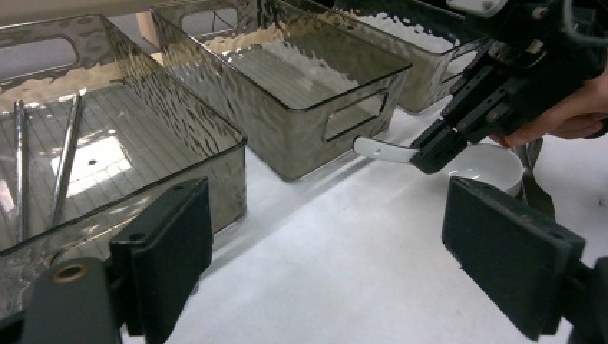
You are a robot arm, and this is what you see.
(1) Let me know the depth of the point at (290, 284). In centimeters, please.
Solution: That's 21.1cm.
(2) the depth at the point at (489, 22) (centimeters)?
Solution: About 20.0cm.
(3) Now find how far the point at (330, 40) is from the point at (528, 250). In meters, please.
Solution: Estimated: 0.347m.
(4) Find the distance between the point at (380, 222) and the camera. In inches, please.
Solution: Estimated at 10.1in.
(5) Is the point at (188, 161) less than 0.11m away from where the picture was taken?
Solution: no
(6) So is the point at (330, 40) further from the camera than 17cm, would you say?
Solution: yes
